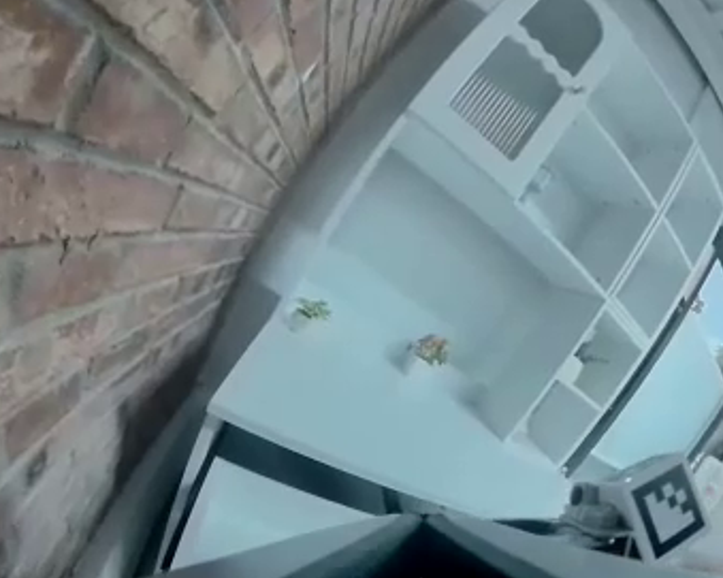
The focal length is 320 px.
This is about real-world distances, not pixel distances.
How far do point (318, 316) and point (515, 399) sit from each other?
622mm

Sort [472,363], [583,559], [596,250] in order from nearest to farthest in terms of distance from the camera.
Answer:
[583,559] → [596,250] → [472,363]

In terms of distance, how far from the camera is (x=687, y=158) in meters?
0.70

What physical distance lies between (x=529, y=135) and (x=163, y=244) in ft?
2.36

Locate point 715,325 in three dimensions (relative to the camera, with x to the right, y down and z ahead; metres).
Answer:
(2.685, 0.119, 1.604)

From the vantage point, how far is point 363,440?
42.6cm

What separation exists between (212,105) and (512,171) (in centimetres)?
60.2

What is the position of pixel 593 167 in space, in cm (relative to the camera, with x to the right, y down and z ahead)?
(65.6, -39.1, 80.1)

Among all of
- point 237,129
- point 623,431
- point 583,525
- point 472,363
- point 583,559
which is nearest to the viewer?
point 583,559

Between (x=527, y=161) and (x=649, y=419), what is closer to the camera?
(x=527, y=161)

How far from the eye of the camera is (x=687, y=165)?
699 mm

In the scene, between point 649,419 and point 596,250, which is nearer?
point 596,250

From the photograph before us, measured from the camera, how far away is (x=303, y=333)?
27.43 inches

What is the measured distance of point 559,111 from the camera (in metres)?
0.64

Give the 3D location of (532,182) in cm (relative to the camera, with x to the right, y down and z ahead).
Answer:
(43.5, -29.8, 78.1)

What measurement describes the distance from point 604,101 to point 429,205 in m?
0.72

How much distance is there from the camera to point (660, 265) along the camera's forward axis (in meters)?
0.86

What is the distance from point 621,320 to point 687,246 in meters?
0.46

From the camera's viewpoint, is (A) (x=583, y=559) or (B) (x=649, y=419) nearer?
(A) (x=583, y=559)

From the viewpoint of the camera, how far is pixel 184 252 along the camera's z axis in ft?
1.33

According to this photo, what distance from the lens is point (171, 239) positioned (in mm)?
350

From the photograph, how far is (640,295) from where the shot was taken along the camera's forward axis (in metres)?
0.88

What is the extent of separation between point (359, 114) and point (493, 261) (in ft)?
1.99
